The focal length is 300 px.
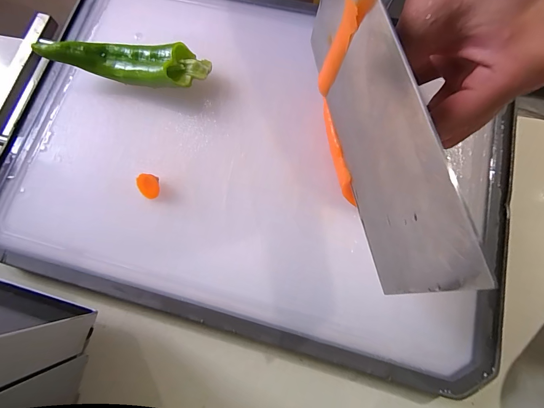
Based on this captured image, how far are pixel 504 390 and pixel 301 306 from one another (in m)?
0.15

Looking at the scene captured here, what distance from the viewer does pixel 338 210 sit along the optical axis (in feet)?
0.69

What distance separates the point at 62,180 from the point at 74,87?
0.08 meters

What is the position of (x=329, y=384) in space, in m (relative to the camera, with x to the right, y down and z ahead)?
(0.039, 0.124, 0.209)

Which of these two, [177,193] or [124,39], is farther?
[124,39]

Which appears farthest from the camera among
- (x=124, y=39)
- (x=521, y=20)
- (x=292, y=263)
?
(x=124, y=39)

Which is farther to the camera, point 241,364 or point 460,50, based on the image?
point 241,364

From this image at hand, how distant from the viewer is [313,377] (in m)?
0.21

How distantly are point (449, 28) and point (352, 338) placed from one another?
185 millimetres

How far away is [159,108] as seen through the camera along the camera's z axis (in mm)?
228

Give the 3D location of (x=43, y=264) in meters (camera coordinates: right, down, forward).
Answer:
(-0.163, 0.043, 0.205)

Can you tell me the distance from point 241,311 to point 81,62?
21.7 centimetres

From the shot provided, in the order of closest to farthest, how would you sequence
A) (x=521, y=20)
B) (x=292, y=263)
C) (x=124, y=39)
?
1. (x=521, y=20)
2. (x=292, y=263)
3. (x=124, y=39)

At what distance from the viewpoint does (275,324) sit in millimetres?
198

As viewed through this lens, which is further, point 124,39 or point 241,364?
point 124,39

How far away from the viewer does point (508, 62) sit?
142 millimetres

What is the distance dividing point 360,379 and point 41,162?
0.937 feet

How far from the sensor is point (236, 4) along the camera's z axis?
256 mm

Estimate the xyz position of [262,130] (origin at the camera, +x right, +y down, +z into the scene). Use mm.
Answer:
(-7, -56, 224)

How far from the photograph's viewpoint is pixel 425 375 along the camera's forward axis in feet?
0.63

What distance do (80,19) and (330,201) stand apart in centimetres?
27.0

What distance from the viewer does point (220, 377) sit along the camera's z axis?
0.21 metres

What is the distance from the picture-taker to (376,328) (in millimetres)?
199
